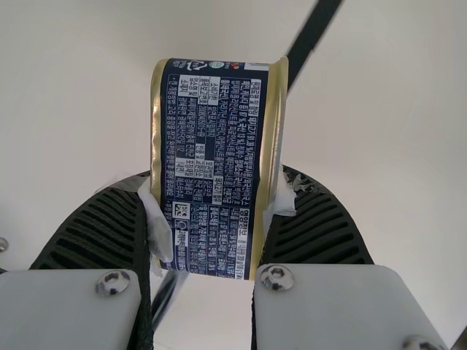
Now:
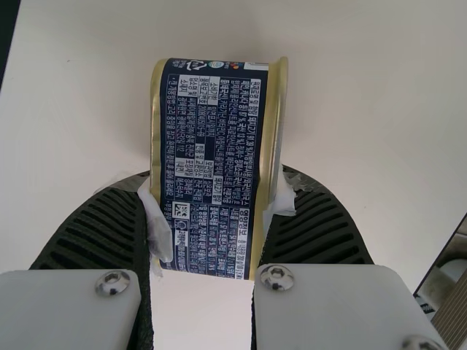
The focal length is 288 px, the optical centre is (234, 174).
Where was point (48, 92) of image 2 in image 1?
hidden
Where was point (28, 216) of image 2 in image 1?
hidden
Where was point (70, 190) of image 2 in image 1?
hidden
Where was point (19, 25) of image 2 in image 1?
hidden
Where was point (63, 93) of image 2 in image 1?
hidden
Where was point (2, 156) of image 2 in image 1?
hidden
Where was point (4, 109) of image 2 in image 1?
hidden
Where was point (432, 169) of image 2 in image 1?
out of view
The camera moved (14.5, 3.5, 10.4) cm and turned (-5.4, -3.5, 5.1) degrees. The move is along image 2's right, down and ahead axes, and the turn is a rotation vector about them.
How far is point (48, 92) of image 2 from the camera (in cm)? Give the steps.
Same point in image 1: hidden, so can't triangulate
Estimated depth ≈ 16.1 cm
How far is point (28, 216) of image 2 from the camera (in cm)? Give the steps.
Same point in image 1: hidden, so can't triangulate
Estimated depth ≈ 18.2 cm
